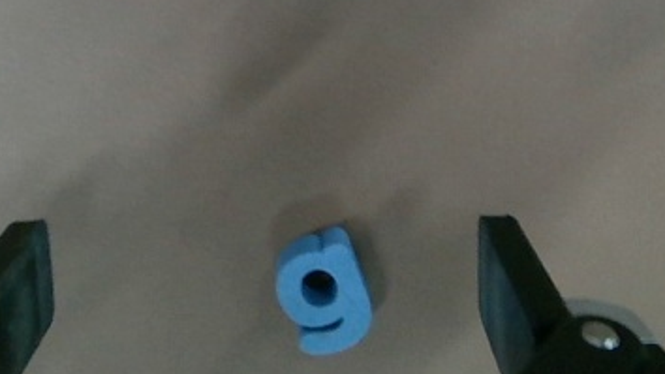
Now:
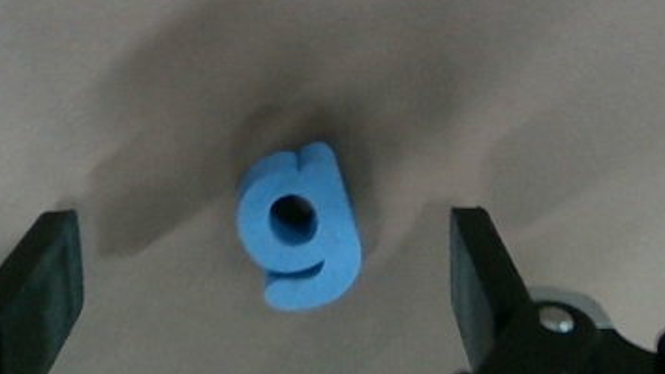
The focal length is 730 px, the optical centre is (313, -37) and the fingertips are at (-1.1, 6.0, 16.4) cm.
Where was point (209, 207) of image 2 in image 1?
[254, 280]
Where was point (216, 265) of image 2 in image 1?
[261, 323]
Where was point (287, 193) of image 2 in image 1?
[313, 269]
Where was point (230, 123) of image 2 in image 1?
[268, 214]
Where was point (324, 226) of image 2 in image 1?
[342, 291]
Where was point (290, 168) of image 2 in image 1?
[315, 248]
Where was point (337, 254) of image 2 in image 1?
[352, 311]
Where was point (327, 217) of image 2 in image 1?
[344, 284]
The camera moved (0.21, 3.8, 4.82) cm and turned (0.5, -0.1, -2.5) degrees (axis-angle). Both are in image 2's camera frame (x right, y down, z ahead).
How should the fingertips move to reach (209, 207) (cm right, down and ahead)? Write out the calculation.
Match in image 1: (254, 280)
Lens distortion: small
With the camera's turn undone = (254, 280) rotated by (-0.5, 0.1, 2.5) degrees = (241, 285)
Parallax in y = 285 - 207 = 78 px
Pixels from centre = 285 - (-37) = 322 px
Depth = (focal length × move down - pixels from centre × move ahead) / parallax = (730 × 3.8 - 322 × 4.82) / 78 = (2774 - 1552.04) / 78 = 1221.96 / 78 = 15.7 cm
Right of the camera = (x - centre x) × depth / focal length = (209 - 313) × 15.7 / 730 = -2.2 cm
Down from the camera = (y - centre y) × depth / focal length = (207 - (-37)) × 15.7 / 730 = 5.2 cm
Offset = (right, down, depth) - fingertips = (-2.2, 5.2, 15.7) - (-1.1, 6.0, 16.4) = (-1.1, -0.8, -0.7) cm
Between the fingers? yes
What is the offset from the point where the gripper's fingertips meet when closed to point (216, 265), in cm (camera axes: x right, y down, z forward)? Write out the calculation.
Match in image 1: (261, 323)
Lens distortion: small
With the camera's turn undone = (261, 323) rotated by (-0.5, 0.1, 2.5) degrees = (246, 328)
Parallax in y = 328 - 265 = 63 px
Pixels from centre = 328 - (-37) = 365 px
Depth = (focal length × move down - pixels from centre × move ahead) / parallax = (730 × 3.8 - 365 × 4.82) / 63 = (2774 - 1759.3) / 63 = 1014.7 / 63 = 16.1 cm
Right of the camera = (x - centre x) × depth / focal length = (216 - 313) × 16.1 / 730 = -2.1 cm
Down from the camera = (y - centre y) × depth / focal length = (265 - (-37)) × 16.1 / 730 = 6.7 cm
Offset = (right, down, depth) - fingertips = (-2.1, 6.7, 16.1) - (-1.1, 6.0, 16.4) = (-1.0, 0.7, -0.3) cm
Between the fingers? yes
